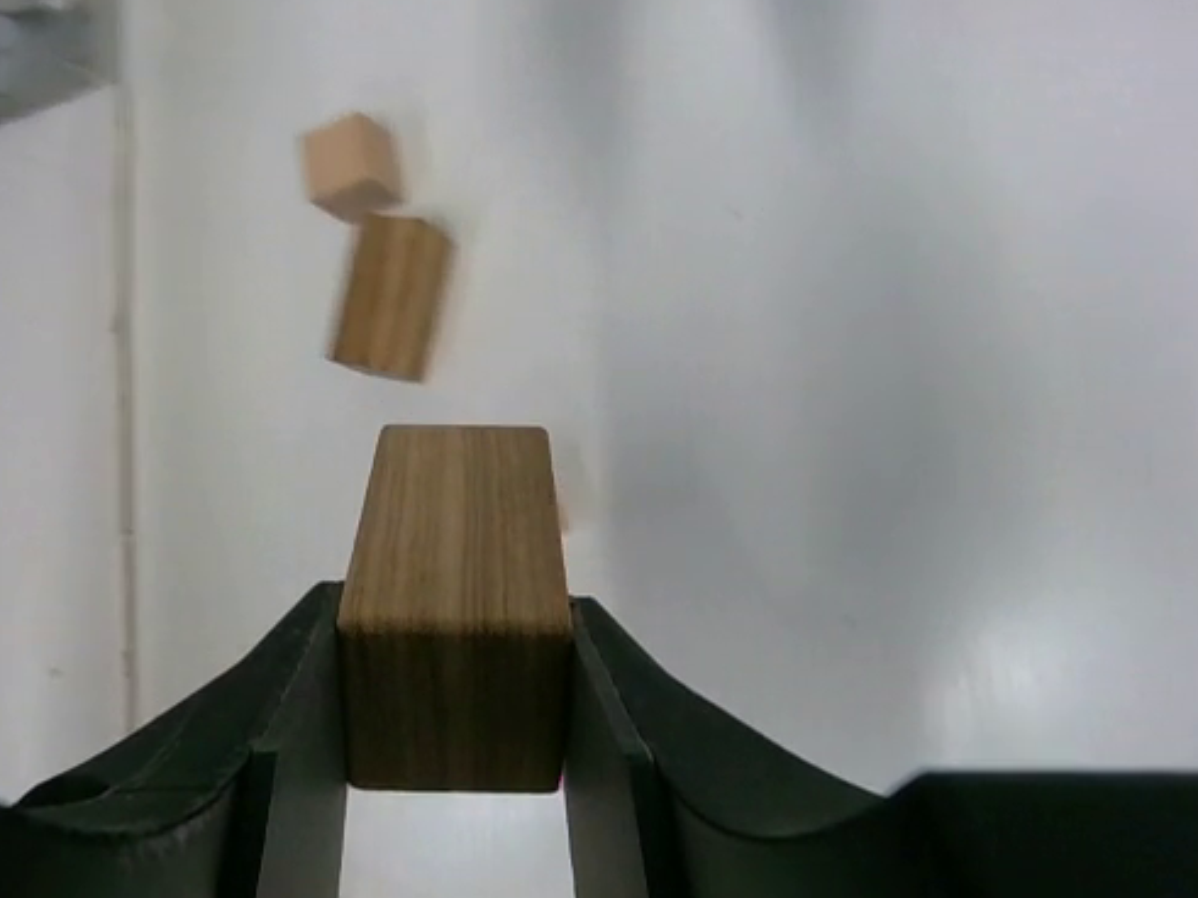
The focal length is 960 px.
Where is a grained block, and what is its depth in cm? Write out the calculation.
Position in the image: (394, 291)
Opposite edges: (376, 372), (411, 217)
Apparent size = sqrt((411 - 376)**2 + (372 - 217)**2) = 159 px
Actual size ~ 6.1 cm
Depth = focal length * actual size / apparent size = 960 * 6.1 / 159 = 36.8 cm
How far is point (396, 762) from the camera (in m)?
0.131
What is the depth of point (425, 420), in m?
0.386
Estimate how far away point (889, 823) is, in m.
0.039
